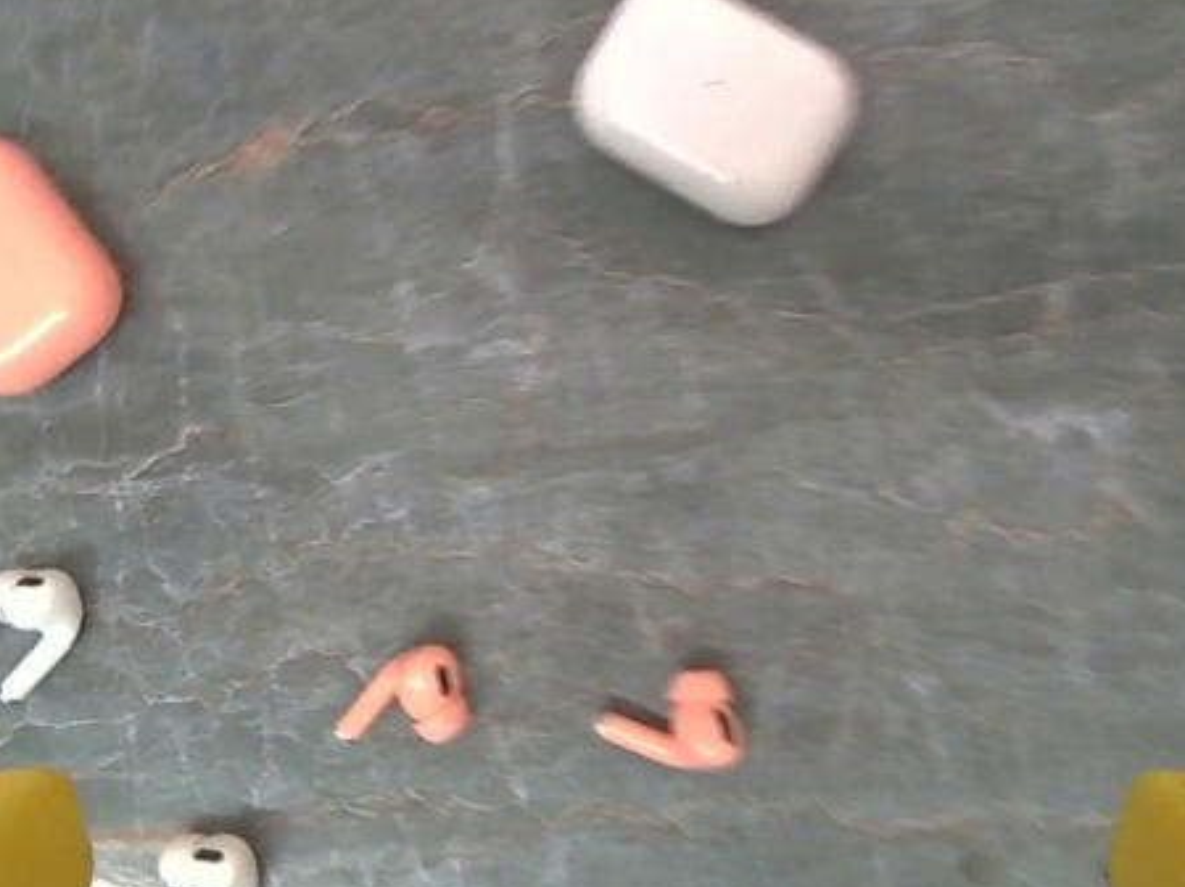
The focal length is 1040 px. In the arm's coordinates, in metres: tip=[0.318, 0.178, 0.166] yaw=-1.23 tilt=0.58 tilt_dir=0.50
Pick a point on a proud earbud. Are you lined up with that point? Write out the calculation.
Proud earbud: at (420, 677)
Spot straight below the gripper: (659, 655)
Error right in the image ≈ -0.053 m
Error up in the image ≈ -0.005 m
Image right, in the arm's axes = (cos(yaw), sin(yaw)) = (cos(-1.23), sin(-1.23)) = (0.334, -0.942)
Image up, in the arm's axes = (-sin(yaw), cos(yaw)) = (0.942, 0.334)
Move = error right * image right + error up * image up = -0.053 * (0.334, -0.942) + (-0.005) * (0.942, 0.334) = (-0.022, 0.048) m
New position = tip + move = (0.318, 0.178) + (-0.022, 0.048) = (0.296, 0.226) m
Length of the move = sqrt((-0.022)^2 + 0.048^2) = 0.053 m
Lined up (within 0.02 m)? 0.053 >= 0.02, so no
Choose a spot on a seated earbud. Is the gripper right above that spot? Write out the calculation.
Seated earbud: at (204, 867)
Spot straight below the gripper: (659, 655)
Error right in the image ≈ -0.103 m
Error up in the image ≈ -0.047 m
Image right, in the arm's axes = (cos(yaw), sin(yaw)) = (cos(-1.23), sin(-1.23)) = (0.334, -0.942)
Image up, in the arm's axes = (-sin(yaw), cos(yaw)) = (0.942, 0.334)
Move = error right * image right + error up * image up = -0.103 * (0.334, -0.942) + (-0.047) * (0.942, 0.334) = (-0.079, 0.081) m
New position = tip + move = (0.318, 0.178) + (-0.079, 0.081) = (0.239, 0.259) m
Length of the move = sqrt((-0.079)^2 + 0.081^2) = 0.113 m
Lined up (within 0.02 m)? 0.113 >= 0.02, so no
